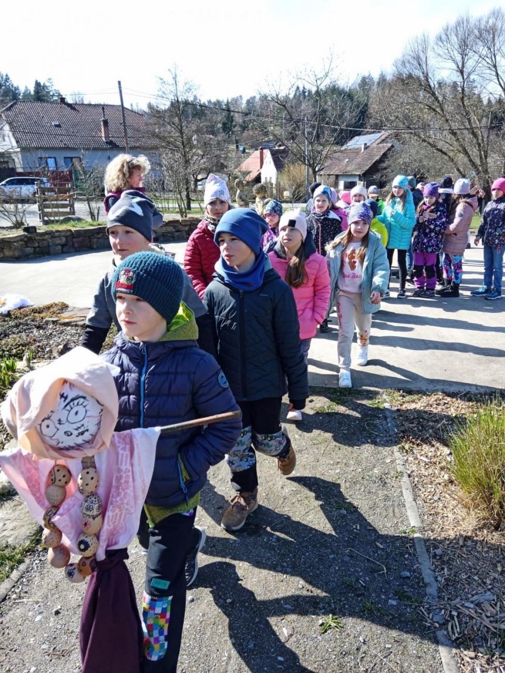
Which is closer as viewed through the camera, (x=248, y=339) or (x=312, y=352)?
(x=248, y=339)

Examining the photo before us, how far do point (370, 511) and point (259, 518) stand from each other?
0.73 meters

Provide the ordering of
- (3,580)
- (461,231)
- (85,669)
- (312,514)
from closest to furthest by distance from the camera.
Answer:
(85,669), (3,580), (312,514), (461,231)

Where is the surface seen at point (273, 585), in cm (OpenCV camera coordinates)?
(11, 135, 257)

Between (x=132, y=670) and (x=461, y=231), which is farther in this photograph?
(x=461, y=231)

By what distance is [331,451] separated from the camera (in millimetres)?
3822

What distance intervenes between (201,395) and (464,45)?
3287 cm

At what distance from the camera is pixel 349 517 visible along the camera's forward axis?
3078mm

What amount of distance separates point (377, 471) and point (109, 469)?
2.39 meters

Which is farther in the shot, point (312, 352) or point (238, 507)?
point (312, 352)

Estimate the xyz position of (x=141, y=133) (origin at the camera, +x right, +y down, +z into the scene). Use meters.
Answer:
(-9.49, -17.36, 40.59)

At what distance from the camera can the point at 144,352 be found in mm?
1984

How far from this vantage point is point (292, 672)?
6.89 feet

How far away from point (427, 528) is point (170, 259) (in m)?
2.25

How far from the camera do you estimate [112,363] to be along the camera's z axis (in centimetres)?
204

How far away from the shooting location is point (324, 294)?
425 centimetres

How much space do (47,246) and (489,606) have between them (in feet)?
41.4

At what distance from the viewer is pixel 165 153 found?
27500mm

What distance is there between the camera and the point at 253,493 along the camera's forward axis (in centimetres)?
308

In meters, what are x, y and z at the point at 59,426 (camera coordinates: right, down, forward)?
(-0.61, 0.29, 1.50)

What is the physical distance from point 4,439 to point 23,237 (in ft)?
30.3

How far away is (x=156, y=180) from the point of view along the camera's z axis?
20.7m

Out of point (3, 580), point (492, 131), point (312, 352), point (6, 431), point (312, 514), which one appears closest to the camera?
point (3, 580)
